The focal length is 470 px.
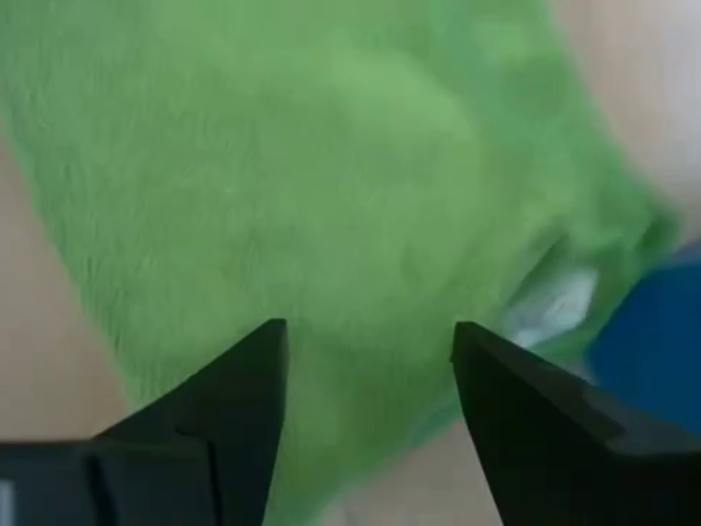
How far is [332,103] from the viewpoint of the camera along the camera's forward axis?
14.1 centimetres

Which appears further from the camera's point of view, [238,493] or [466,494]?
[466,494]

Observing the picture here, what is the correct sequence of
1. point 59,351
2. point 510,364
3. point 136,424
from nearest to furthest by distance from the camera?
point 136,424 → point 510,364 → point 59,351

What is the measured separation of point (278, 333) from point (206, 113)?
0.237ft

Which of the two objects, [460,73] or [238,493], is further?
[460,73]

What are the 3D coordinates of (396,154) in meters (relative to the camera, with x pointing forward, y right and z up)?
(0.144, 0.014, 0.033)

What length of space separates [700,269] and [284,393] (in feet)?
0.384

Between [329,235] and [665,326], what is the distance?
97 millimetres

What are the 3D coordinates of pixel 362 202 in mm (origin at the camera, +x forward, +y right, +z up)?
(139, 3, 18)

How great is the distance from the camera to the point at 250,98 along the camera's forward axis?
136 millimetres

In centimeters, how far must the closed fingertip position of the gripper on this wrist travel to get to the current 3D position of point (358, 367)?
2.5

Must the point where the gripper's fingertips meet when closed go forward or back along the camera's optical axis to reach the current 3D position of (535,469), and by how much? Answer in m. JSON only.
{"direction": "back", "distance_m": 0.029}

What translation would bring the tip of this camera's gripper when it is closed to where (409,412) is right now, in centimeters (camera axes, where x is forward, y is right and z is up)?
(2.4, 1.0, -2.3)

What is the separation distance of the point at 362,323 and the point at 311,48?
8.3 centimetres

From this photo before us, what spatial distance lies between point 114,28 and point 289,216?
0.234ft

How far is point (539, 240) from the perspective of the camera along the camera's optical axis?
0.147 meters

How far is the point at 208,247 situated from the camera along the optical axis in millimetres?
128

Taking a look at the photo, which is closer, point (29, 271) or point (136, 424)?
point (136, 424)

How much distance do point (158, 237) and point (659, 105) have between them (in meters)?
0.178

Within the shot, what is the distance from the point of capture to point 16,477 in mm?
36

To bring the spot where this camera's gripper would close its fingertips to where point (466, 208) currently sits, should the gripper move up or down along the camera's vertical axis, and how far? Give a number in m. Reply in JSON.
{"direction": "up", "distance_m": 0.035}

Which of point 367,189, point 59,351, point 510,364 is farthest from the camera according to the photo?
point 367,189

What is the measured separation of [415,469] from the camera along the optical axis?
133 mm

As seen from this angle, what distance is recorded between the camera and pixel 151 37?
0.131 meters

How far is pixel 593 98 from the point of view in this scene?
0.553 feet

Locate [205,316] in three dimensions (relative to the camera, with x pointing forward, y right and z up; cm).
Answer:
(12.5, -3.8, -1.4)

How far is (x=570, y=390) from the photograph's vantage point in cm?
7.2
